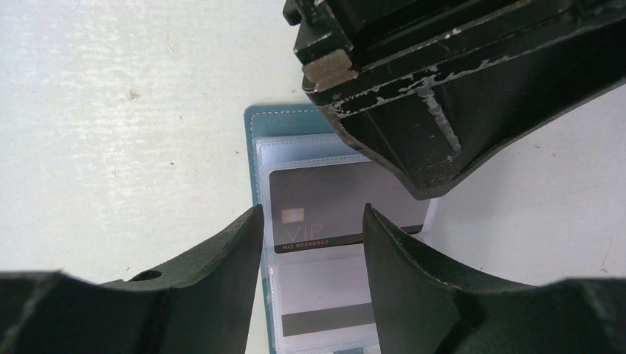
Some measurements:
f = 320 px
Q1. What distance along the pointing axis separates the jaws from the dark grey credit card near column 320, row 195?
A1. 1.4 centimetres

